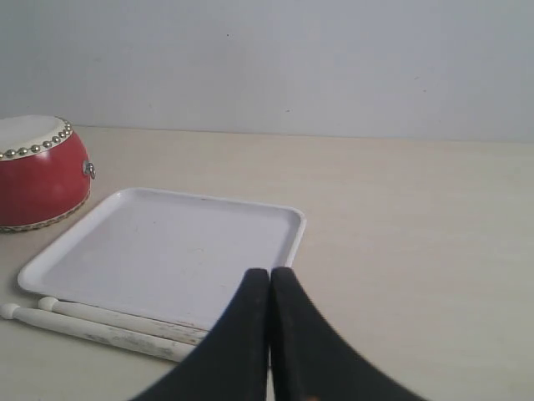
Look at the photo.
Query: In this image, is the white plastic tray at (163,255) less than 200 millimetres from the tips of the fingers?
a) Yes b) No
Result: b
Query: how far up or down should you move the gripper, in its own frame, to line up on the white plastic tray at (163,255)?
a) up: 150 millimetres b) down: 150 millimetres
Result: b
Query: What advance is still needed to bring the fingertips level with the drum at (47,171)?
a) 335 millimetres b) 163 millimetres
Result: a
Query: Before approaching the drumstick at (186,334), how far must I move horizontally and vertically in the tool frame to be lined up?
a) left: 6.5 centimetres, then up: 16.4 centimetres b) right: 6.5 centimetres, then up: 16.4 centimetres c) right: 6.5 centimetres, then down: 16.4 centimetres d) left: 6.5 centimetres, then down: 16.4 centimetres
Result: d
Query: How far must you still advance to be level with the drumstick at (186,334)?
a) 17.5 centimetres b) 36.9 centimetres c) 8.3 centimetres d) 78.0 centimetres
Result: a
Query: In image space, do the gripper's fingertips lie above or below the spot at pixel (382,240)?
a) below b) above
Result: a
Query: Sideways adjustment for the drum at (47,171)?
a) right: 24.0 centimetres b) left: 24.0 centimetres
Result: b
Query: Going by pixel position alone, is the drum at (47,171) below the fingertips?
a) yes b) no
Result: b
